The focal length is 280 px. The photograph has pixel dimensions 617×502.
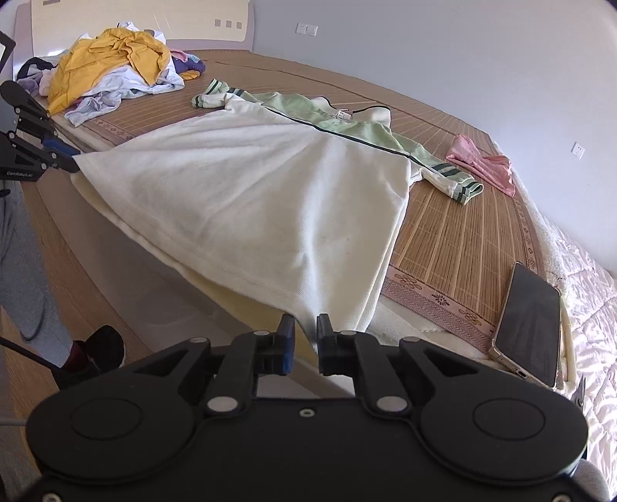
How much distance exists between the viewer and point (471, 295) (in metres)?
0.227

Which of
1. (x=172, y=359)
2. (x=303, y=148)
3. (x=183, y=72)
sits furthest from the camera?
(x=183, y=72)

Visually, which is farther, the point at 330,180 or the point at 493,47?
the point at 493,47

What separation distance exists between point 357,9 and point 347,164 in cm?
192.6

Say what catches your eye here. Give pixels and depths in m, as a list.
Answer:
- pink garment (485, 166): 0.505 m
- phone (528, 320): 0.200 m
- shirt (250, 193): 0.272 m

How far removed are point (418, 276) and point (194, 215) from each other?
20.2cm

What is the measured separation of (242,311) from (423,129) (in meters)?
0.766

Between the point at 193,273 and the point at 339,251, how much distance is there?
118 mm

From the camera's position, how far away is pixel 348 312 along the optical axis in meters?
0.185

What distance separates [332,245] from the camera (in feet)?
0.766

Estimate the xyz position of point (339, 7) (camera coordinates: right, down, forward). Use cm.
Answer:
(24.3, -174.6, 147.7)

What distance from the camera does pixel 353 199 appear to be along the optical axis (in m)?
0.294

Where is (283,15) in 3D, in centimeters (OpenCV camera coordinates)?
(-17.8, -187.2, 168.9)

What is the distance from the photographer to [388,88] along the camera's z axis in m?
1.666

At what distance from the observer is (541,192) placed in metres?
1.419

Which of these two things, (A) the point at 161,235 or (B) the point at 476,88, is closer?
(A) the point at 161,235

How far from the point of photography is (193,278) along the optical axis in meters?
0.209

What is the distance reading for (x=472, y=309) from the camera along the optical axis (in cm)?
21.4
